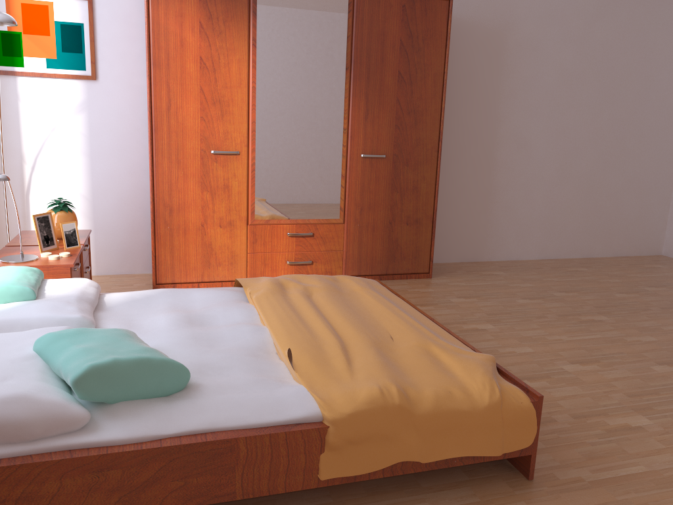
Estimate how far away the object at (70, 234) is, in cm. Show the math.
Endpoints: (69, 222), (72, 248)
True size ≈ 13.3 cm
Size in pixels = √((72 − 69)² + (248 − 222)²) = 26 px
Focal length ≈ 580 px
Distance = focal length × true size ÷ size in pixels = 580 × 13.3 ÷ 26 = 296.7 cm
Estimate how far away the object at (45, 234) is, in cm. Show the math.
Endpoints: (41, 213), (49, 251)
True size ≈ 19.3 cm
Size in pixels = √((49 − 41)² + (251 − 213)²) = 39 px
Distance = focal length × true size ÷ size in pixels = 580 × 19.3 ÷ 39 = 287.0 cm
